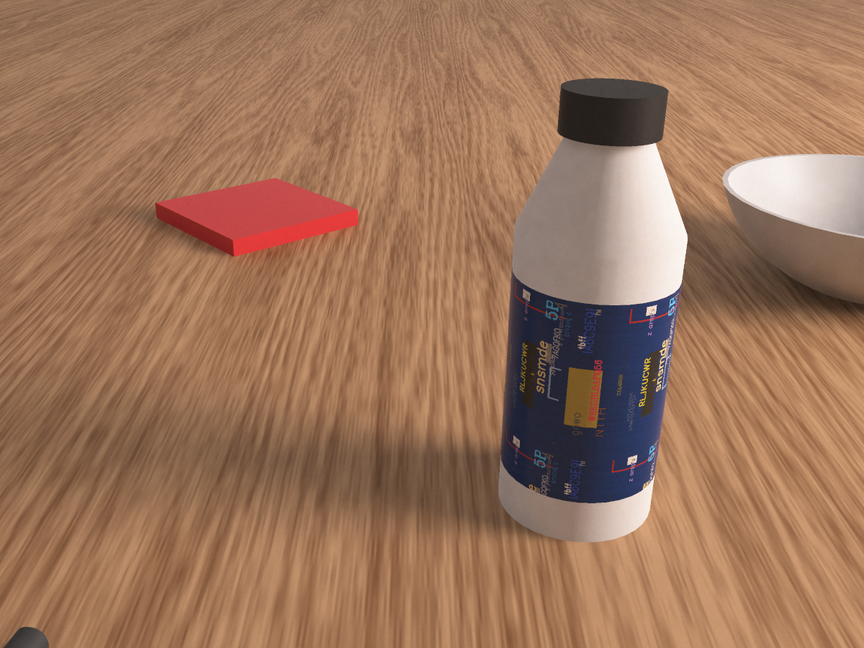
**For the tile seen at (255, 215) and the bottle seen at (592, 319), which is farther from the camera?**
tile

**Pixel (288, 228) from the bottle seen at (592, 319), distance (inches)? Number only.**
12.2

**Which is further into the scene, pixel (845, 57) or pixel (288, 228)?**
pixel (845, 57)

